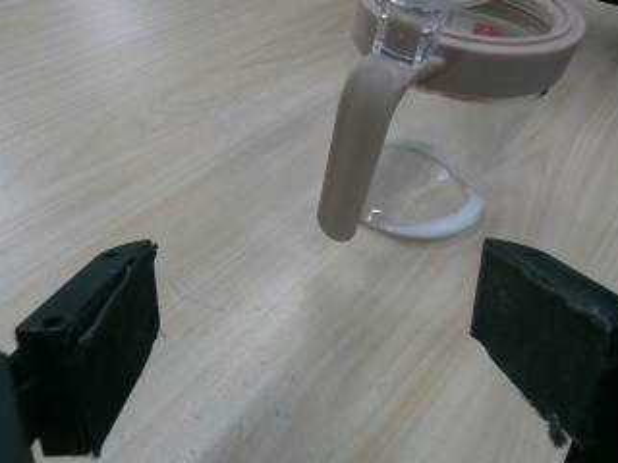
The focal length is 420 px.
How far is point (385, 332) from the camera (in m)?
0.166
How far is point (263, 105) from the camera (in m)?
0.267
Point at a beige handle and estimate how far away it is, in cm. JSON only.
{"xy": [381, 78], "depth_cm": 12.3}
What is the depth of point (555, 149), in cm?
25.2
